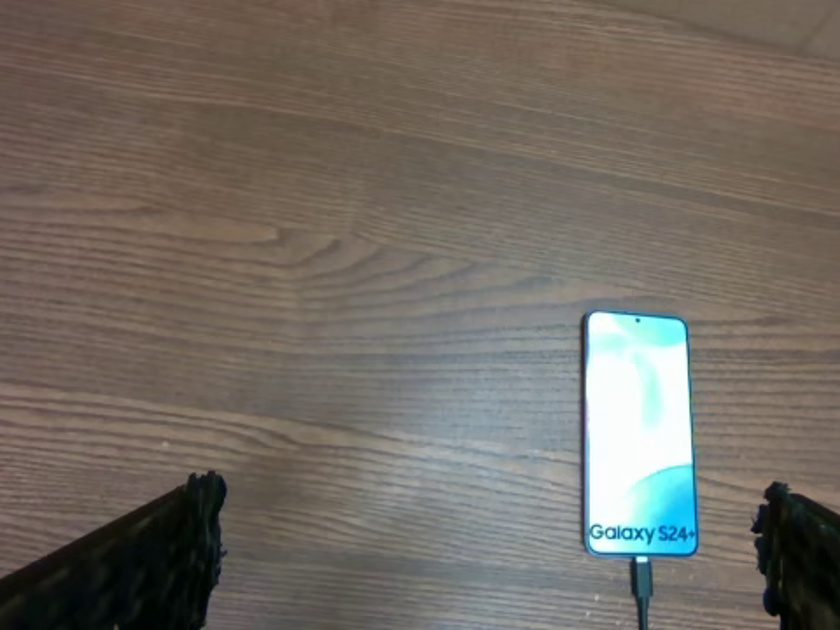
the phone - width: 0.07 m.
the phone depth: 0.37 m.
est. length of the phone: 0.16 m.
